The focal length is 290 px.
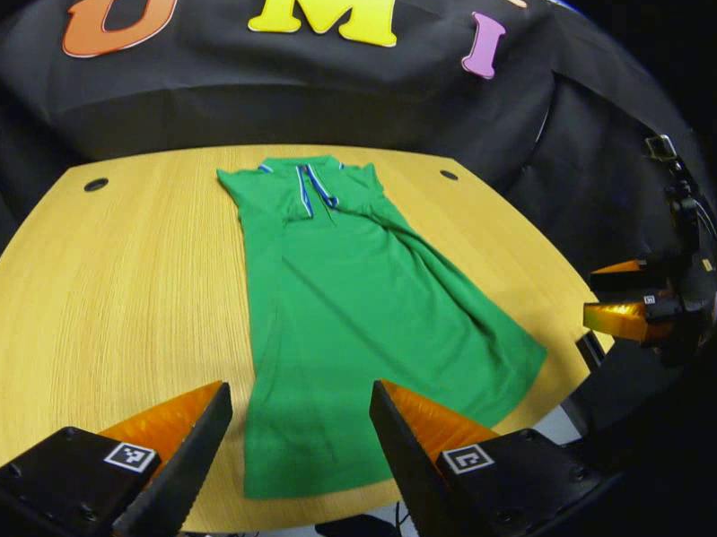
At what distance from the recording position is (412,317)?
296 millimetres

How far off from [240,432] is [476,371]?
231 mm

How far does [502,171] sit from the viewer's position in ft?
2.636

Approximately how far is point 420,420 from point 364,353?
0.497 ft

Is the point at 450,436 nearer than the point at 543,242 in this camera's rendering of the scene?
Yes

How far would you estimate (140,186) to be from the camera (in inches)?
14.96

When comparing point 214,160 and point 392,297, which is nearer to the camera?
point 392,297

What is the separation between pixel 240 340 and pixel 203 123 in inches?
21.76

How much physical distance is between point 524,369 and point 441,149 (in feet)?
2.311

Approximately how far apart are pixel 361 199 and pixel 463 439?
0.414 m

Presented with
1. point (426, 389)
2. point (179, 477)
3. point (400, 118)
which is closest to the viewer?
point (179, 477)

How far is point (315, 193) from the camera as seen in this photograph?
44.1cm

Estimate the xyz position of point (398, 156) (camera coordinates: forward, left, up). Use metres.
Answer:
(0.703, -0.117, 0.334)

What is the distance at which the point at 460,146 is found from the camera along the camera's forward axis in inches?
29.39

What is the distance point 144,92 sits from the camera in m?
0.356

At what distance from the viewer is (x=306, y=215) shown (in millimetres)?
381

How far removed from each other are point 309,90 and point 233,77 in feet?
0.561

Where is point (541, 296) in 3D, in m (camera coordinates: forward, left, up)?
(0.407, -0.309, -0.048)

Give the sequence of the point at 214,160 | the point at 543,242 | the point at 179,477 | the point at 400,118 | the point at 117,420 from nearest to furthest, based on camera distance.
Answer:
the point at 179,477, the point at 117,420, the point at 214,160, the point at 543,242, the point at 400,118

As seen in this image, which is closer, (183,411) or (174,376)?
(183,411)

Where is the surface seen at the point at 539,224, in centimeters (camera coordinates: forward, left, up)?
(90.6, -68.5, 18.5)

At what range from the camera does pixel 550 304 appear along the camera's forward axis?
1.311 feet

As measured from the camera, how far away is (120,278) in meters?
0.236
